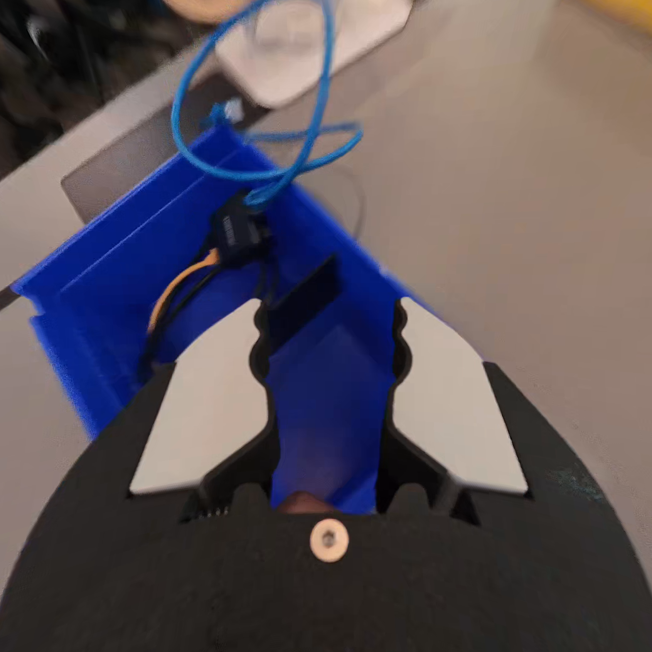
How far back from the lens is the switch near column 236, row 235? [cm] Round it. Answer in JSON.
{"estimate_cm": 25}

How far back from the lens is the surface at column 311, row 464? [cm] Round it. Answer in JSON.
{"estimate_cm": 27}

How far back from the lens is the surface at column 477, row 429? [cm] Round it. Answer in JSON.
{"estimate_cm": 7}

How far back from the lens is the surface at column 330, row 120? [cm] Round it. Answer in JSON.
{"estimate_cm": 36}

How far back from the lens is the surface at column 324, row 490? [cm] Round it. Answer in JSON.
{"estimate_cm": 27}

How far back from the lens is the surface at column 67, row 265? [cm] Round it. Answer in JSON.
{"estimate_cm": 26}

